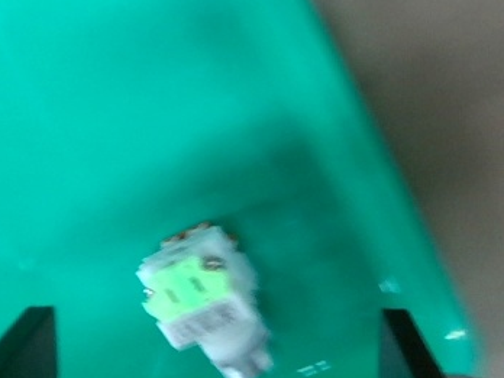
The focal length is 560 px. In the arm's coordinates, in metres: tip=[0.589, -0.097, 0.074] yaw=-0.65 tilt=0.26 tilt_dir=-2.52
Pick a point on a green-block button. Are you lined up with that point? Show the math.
Green-block button: at (203, 301)
Going straight down, the gripper lands at: (243, 200)
Offset right in the image ≈ -0.013 m
Offset up in the image ≈ -0.027 m
Image right, in the arm's axes = (cos(yaw), sin(yaw)) = (cos(-0.65), sin(-0.65)) = (0.796, -0.605)
Image up, in the arm's axes = (-sin(yaw), cos(yaw)) = (0.605, 0.796)
Move = offset right * image right + offset up * image up = -0.013 * (0.796, -0.605) + (-0.027) * (0.605, 0.796) = (-0.027, -0.014) m
Target = tip + move = (0.589, -0.097) + (-0.027, -0.014) = (0.562, -0.111) m
Distance to move = sqrt((-0.027)^2 + (-0.014)^2) = 0.030 m
Lined up (within 0.02 m)? 0.030 >= 0.02, so no
